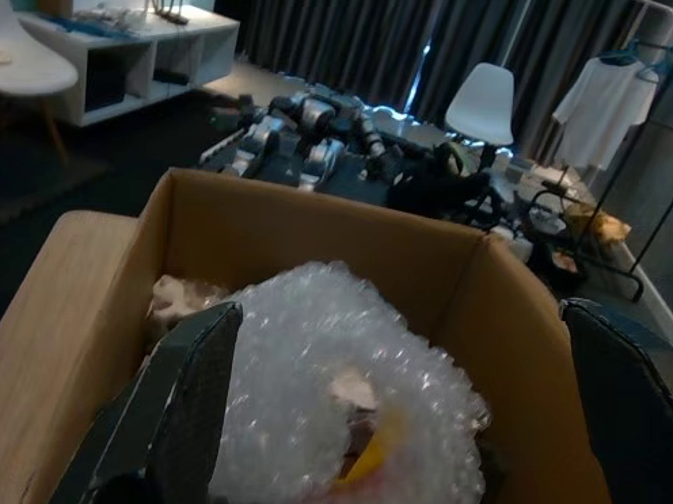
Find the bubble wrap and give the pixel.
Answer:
(331,409)

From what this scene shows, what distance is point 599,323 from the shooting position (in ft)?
0.302

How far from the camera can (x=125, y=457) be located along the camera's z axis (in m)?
0.067

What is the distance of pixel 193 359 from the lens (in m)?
0.084

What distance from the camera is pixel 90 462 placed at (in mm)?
67

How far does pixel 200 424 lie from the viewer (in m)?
0.084

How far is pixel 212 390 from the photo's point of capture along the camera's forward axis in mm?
91

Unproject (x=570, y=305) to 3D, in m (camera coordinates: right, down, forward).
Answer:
(0.045, 0.010, 0.103)

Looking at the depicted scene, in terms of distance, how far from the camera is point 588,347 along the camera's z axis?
9.5cm

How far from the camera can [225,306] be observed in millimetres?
104

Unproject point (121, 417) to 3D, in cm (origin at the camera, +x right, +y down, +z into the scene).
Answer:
(-2.8, 2.1, 7.2)
